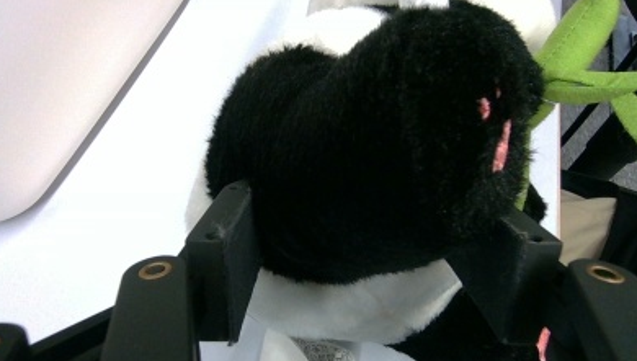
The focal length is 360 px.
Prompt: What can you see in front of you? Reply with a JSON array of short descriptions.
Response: ["black and white plush toy", "green leaf-shaped fabric pieces", "white table", "pale object with a rounded corner", "black gripper fingers"]

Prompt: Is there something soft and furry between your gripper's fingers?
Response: Yes, there is.

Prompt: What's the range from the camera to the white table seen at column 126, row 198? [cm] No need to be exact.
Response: 23

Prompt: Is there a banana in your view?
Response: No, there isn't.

